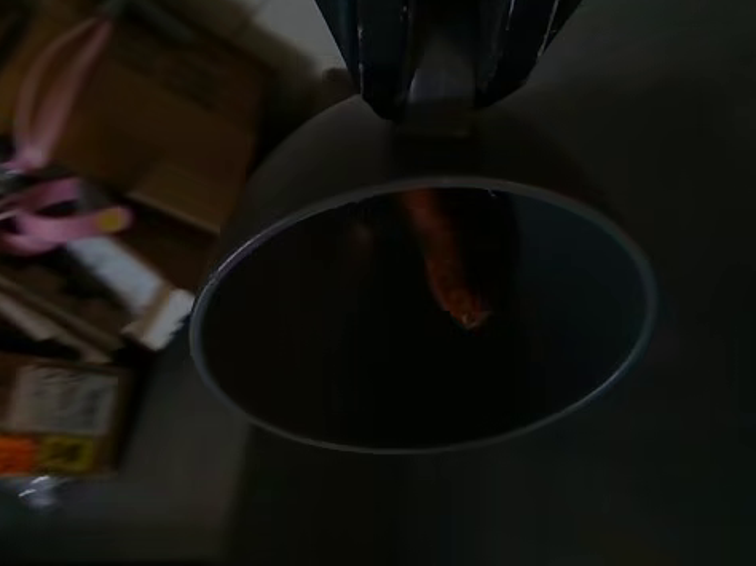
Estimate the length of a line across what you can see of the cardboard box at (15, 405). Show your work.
Actual size ≈ 16.6 cm
Opposite edges: (12, 475), (18, 355)
Apparent size = √((18 - 12)² + (475 - 355)²) = 120 px
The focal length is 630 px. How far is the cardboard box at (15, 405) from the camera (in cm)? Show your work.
Distance from the camera = focal length × actual size / apparent size = 630 × 16.6 / 120 = 87.2 cm
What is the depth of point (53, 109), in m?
0.807
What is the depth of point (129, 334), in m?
0.947
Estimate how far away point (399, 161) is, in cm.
9.8
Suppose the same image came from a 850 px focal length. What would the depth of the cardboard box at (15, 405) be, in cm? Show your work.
Distance from the camera = focal length × actual size / apparent size = 850 × 16.6 / 120 = 117.6 cm
